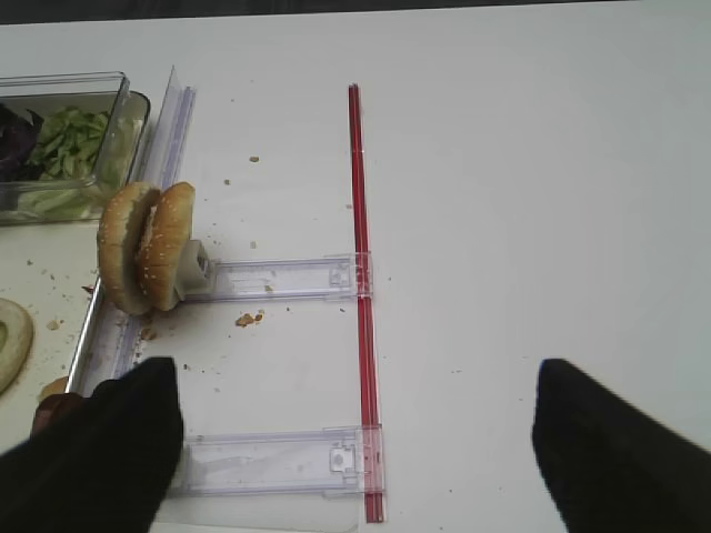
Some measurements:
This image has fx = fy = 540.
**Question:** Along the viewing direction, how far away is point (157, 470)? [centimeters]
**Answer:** Along the camera's viewing axis, point (157, 470) is 10.7 centimeters out.

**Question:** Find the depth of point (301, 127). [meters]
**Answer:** Point (301, 127) lies at roughly 0.505 meters from the camera.

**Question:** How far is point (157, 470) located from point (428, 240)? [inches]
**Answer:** The 3D distance between point (157, 470) and point (428, 240) comes to 13.1 inches.

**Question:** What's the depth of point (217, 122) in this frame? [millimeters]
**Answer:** The camera is separated from point (217, 122) by 510 millimeters.

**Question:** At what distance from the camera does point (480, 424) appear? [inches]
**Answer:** Seen from the camera, point (480, 424) lies at a depth of 13.2 inches.

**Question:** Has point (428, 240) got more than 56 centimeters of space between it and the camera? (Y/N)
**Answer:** N

